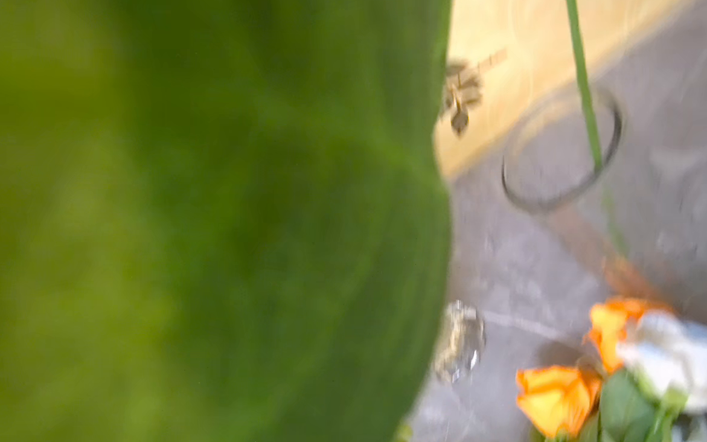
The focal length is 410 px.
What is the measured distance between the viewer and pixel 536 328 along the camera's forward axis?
1.322 feet

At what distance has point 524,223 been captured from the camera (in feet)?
1.547

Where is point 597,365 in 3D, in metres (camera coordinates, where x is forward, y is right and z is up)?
(0.344, 0.222, -0.122)

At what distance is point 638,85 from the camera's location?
43.6 cm

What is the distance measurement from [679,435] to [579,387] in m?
0.073

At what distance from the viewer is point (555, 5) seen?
467 mm

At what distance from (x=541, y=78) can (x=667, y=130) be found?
175 millimetres

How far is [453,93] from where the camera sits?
0.551 metres

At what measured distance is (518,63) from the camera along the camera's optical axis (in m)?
0.515

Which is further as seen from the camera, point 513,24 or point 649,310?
point 513,24

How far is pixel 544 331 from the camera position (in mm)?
394

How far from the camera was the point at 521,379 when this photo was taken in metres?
0.342

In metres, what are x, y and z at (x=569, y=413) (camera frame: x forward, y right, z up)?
(0.316, 0.183, -0.151)

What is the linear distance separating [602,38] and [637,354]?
37.3 cm

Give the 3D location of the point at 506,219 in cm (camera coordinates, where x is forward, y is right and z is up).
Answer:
(49.6, 19.1, 0.0)

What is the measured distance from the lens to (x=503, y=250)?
477mm

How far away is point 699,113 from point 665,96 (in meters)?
0.040

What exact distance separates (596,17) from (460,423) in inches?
17.75

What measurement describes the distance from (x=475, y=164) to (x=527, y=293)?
215 mm
